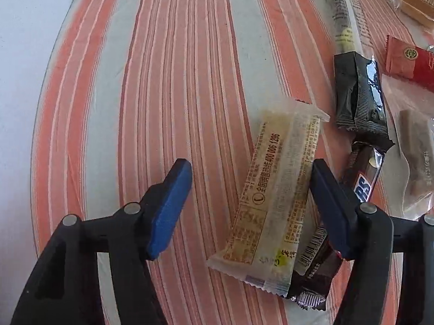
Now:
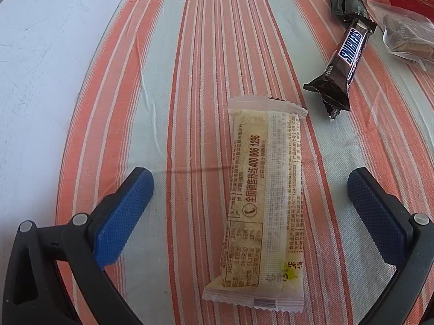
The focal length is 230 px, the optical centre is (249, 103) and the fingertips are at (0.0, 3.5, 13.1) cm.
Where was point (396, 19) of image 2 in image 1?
[419, 123]
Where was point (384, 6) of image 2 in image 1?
[404, 78]
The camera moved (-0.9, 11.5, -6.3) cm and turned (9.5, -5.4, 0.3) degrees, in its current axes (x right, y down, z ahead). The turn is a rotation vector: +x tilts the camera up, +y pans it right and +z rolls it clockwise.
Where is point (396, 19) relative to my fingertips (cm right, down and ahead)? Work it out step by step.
Match in image 1: (419, 123)
Lens distortion: too large to triangulate
Estimated depth ≈ 17.3 cm
Right of the camera ≈ 13.9 cm
Down from the camera ≈ -7.9 cm
From the fingertips = (right, down, depth) - fingertips = (13.9, -7.9, 17.3) - (0.0, 3.5, 13.1) = (13.9, -11.4, 4.2) cm
Would closing now pinch that exact spot? no
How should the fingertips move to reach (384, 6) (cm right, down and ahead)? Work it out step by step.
Match in image 1: (404, 78)
Lens distortion: too large to triangulate
Estimated depth ≈ 21.0 cm
Right of the camera ≈ 15.4 cm
Down from the camera ≈ -11.0 cm
From the fingertips = (right, down, depth) - fingertips = (15.4, -11.0, 21.0) - (0.0, 3.5, 13.1) = (15.4, -14.5, 7.9) cm
Would closing now pinch that exact spot? no
